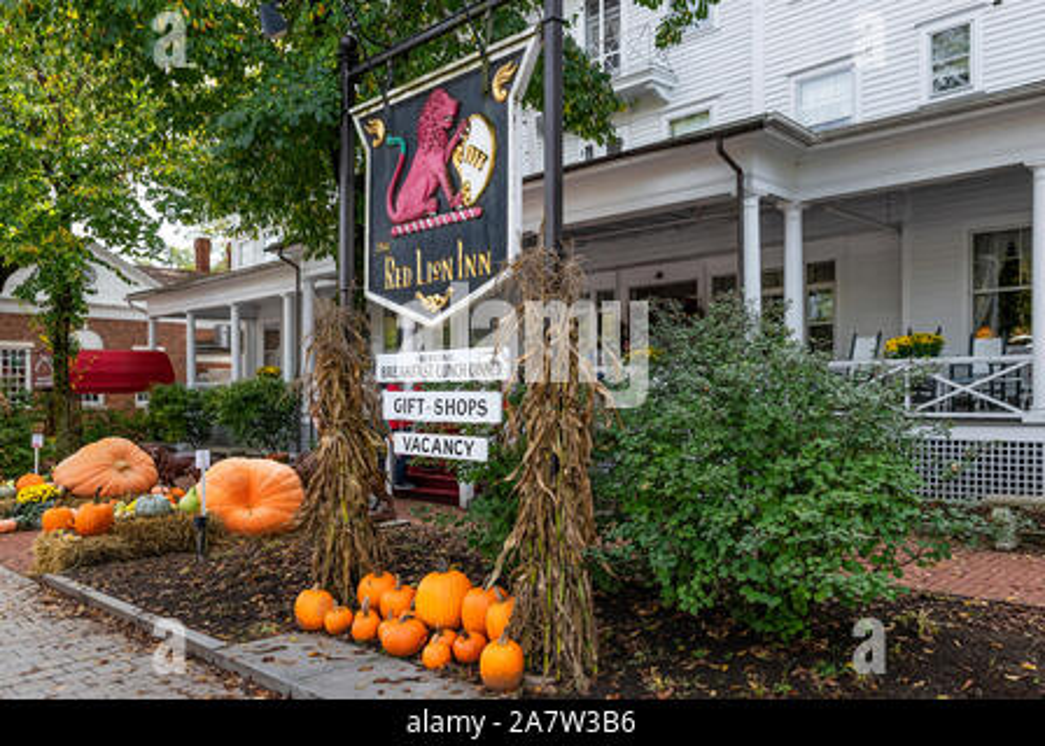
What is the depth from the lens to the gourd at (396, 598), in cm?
459.8
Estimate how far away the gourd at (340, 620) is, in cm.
471.9
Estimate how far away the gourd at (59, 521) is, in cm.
800.8
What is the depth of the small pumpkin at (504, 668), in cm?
366.0
